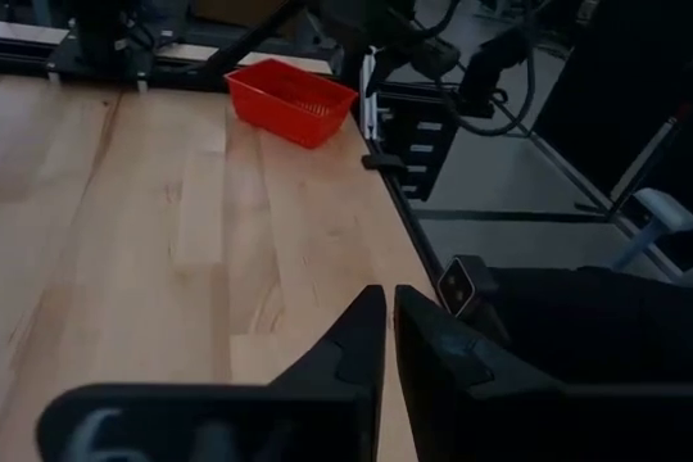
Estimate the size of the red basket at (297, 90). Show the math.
Actual size ≈ 16.5 cm
Edges: (228, 75), (340, 123)
Size in the image = √((340 − 228)² + (123 − 75)²) = 122 px
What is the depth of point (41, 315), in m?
0.31
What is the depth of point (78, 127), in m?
0.49
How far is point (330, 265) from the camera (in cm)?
41.7
